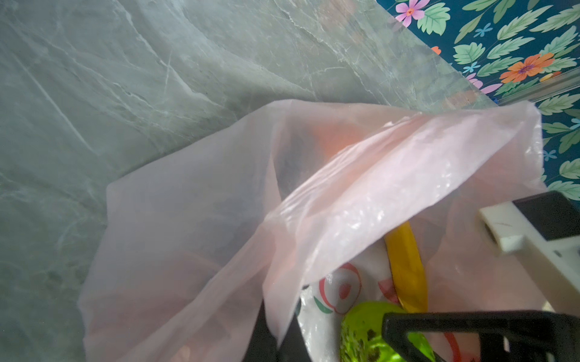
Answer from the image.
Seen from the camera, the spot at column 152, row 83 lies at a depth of 150 mm.
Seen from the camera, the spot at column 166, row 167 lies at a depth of 142 mm.
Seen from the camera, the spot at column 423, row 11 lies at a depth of 391 mm.
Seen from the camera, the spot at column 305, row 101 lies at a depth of 217 mm.
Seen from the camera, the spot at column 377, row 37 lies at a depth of 325 mm.
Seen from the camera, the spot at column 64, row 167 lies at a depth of 118 mm.
